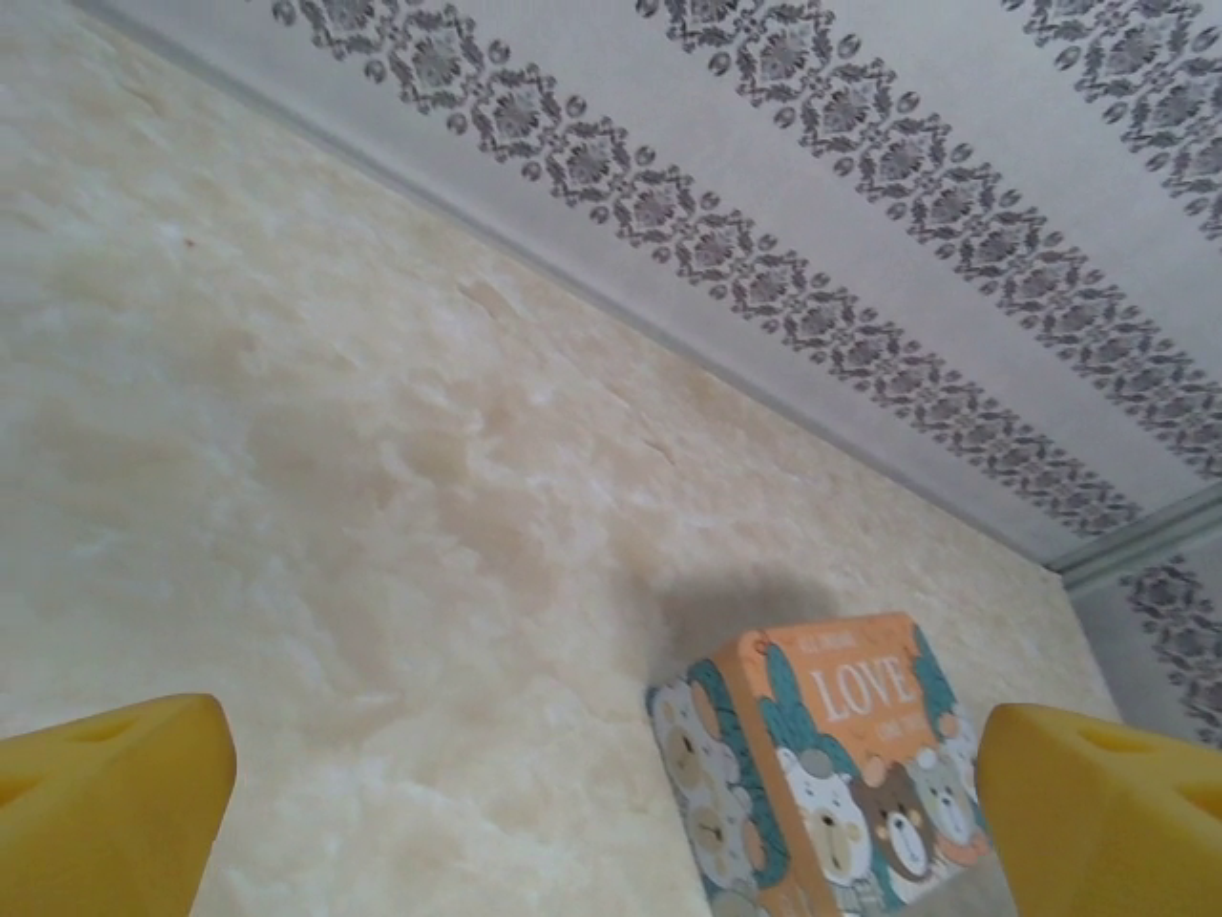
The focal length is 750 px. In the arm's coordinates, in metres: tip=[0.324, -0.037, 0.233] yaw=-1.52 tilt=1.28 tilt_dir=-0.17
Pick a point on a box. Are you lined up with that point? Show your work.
Box: at (816, 744)
Where the gripper would land if lowered vertically: below the picture
Error right in the picture ≈ 0.226 m
Error up in the picture ≈ 0.103 m
Picture right, in the arm's axes = (cos(yaw), sin(yaw)) = (cos(-1.52), sin(-1.52)) = (0.051, -0.999)
Picture up, in the arm's axes = (-sin(yaw), cos(yaw)) = (0.999, 0.051)
Move = error right × picture right + error up × picture up = 0.226 × (0.051, -0.999) + 0.103 × (0.999, 0.051) = (0.114, -0.221) m
Target = tip + move = (0.324, -0.037) + (0.114, -0.221) = (0.438, -0.258) m
Distance to move = √(0.114² + (-0.221)²) = 0.249 m
Lined up (within 0.02 m)? 0.249 ≥ 0.02, so no
